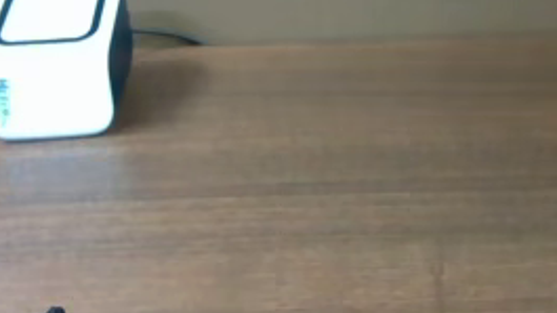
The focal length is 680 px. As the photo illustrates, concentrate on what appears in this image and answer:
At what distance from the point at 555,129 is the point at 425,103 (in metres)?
0.098

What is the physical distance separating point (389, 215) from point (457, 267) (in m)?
0.058

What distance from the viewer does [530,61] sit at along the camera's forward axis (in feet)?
1.796

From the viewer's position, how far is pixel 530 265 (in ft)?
1.138

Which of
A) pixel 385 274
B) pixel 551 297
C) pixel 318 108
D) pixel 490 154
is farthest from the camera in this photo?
pixel 318 108

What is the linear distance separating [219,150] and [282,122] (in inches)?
2.08

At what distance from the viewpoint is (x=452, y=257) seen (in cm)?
36.1

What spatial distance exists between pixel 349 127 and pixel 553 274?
18.9cm

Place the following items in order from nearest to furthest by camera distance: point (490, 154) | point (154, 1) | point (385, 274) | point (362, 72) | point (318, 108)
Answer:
1. point (385, 274)
2. point (490, 154)
3. point (318, 108)
4. point (362, 72)
5. point (154, 1)

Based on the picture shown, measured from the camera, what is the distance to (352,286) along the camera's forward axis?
1.151ft

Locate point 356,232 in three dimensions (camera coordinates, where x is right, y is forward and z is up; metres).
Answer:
(0.045, 0.387, -0.042)

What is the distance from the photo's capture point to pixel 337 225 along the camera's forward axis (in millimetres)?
395

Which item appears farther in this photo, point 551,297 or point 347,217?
point 347,217

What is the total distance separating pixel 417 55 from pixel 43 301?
0.347m

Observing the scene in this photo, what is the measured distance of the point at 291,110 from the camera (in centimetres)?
51.3

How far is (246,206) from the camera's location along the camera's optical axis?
0.418 metres

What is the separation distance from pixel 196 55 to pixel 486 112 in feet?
0.854

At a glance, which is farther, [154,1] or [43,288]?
[154,1]

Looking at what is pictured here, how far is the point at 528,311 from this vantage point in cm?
32.1

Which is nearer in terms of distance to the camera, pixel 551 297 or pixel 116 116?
pixel 551 297

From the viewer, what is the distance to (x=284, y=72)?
0.566 metres

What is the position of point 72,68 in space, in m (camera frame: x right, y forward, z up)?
(-0.134, 0.482, 0.060)

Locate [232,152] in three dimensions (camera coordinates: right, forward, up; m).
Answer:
(-0.029, 0.473, 0.003)
